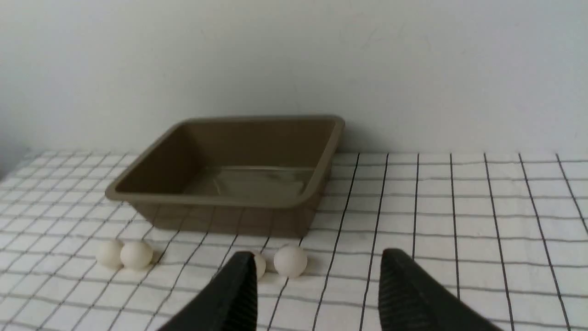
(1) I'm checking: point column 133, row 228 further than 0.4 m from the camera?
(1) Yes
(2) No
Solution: 1
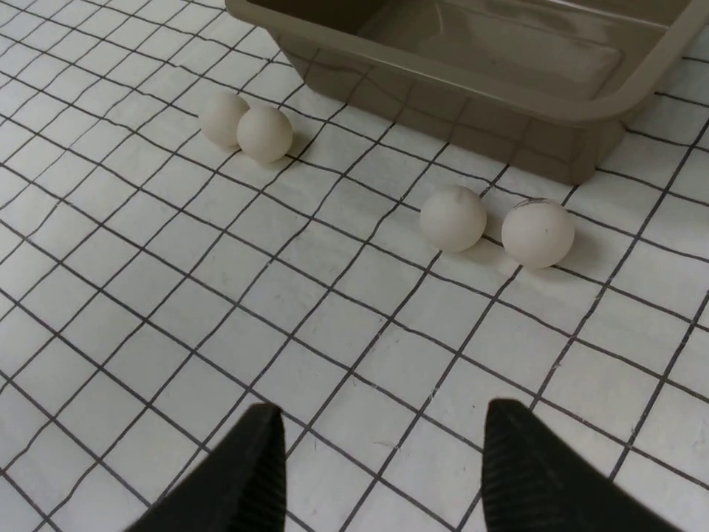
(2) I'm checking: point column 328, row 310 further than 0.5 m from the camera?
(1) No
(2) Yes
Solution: 1
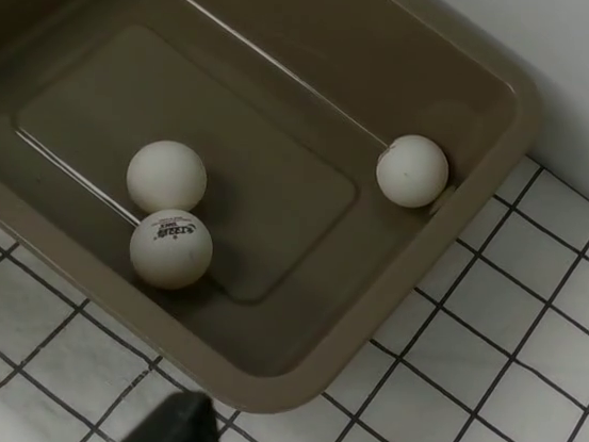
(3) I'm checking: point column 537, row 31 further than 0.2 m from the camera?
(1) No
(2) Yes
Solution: 2
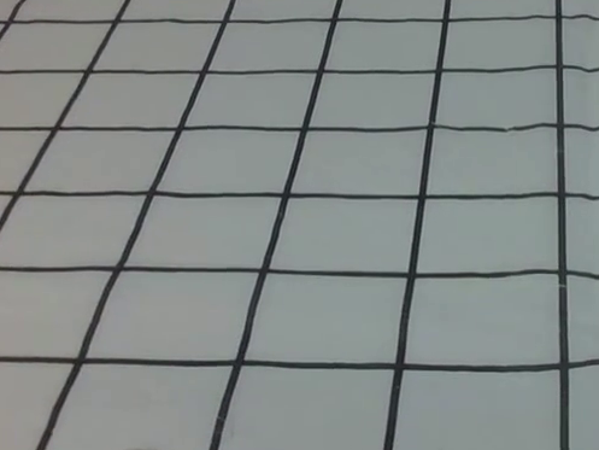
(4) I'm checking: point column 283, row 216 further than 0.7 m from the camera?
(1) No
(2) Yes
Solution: 1
